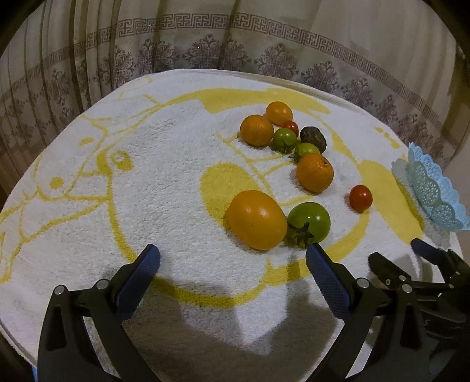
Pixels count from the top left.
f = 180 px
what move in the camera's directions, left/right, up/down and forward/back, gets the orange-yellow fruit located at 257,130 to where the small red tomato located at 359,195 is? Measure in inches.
Right 4.1 inches, down 2.8 inches, back 1.4 inches

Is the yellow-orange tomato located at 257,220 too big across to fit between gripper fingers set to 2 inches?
No

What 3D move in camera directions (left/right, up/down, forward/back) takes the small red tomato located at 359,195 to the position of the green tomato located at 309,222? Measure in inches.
Left 3.1 inches, down 0.7 inches, back 1.6 inches

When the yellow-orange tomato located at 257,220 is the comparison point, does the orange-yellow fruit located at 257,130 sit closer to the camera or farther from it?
Farther

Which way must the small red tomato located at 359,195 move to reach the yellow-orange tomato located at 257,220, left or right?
Left

